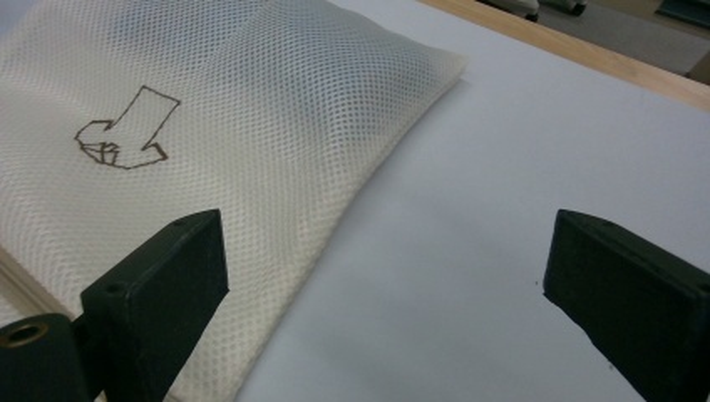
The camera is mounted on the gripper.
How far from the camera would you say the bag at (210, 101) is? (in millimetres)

238 millimetres

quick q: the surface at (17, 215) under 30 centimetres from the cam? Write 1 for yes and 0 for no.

1

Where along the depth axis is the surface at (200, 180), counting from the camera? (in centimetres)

21.5 centimetres

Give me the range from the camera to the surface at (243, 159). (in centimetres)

22.2 centimetres

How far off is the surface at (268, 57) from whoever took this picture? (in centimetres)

24.7 centimetres

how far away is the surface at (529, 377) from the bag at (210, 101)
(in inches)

9.4 inches

